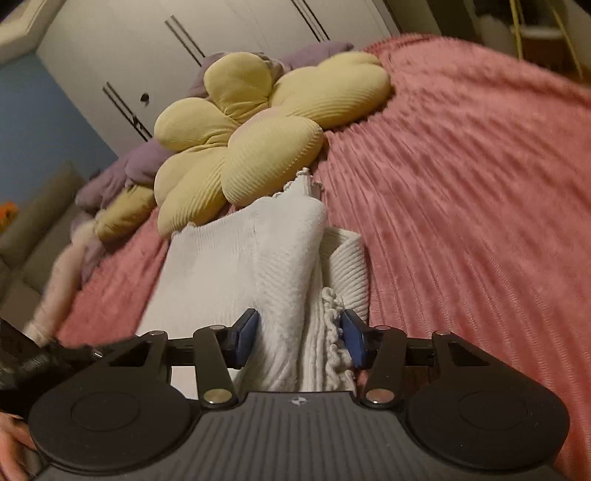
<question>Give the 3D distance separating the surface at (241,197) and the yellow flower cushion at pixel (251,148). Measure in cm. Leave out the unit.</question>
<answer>6.3</answer>
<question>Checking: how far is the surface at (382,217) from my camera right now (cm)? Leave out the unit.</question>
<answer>19.1</answer>
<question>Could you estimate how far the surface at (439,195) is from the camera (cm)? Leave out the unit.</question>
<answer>17.3</answer>
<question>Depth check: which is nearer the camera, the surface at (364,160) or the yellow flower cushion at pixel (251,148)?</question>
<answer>surface at (364,160)</answer>
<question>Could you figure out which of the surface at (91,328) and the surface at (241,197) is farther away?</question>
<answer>surface at (91,328)</answer>
